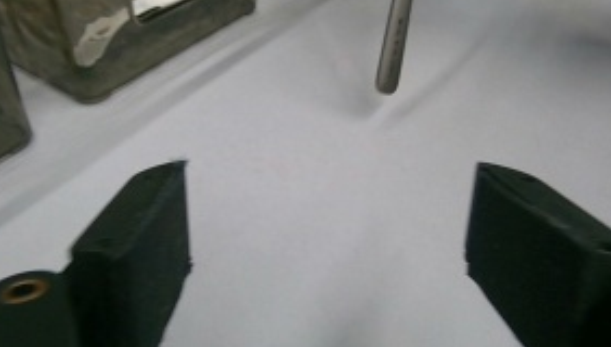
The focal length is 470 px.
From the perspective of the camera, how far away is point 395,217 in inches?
8.00

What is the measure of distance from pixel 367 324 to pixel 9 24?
0.721 ft

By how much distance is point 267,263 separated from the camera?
0.18 meters

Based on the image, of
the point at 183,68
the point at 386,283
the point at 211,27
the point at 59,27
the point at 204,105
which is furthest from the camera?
the point at 211,27

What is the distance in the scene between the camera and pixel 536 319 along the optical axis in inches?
3.09

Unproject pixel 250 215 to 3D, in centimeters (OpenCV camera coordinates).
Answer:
(-2.3, 1.7, 19.4)

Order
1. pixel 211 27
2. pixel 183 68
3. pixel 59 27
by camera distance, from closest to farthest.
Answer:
pixel 59 27 → pixel 183 68 → pixel 211 27

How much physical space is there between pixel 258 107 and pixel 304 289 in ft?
0.36

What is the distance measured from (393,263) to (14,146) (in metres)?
0.17

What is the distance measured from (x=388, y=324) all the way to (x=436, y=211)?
0.204ft

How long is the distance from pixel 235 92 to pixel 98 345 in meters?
0.20

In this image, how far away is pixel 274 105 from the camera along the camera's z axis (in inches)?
9.88

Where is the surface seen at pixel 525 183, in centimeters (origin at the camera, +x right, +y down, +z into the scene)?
(4.0, 0.2, 8.8)

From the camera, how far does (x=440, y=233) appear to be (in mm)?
200

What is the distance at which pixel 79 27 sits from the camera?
206 mm

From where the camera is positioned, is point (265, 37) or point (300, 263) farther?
point (265, 37)

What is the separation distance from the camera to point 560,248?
7.2cm

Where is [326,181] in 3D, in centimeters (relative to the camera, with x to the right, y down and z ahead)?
(0.9, 0.3, 21.4)

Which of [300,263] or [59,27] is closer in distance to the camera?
[300,263]

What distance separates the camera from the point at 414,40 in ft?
1.05

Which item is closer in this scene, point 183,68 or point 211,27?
point 183,68

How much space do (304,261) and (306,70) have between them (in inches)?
5.37

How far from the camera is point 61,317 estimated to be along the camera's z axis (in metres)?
0.06
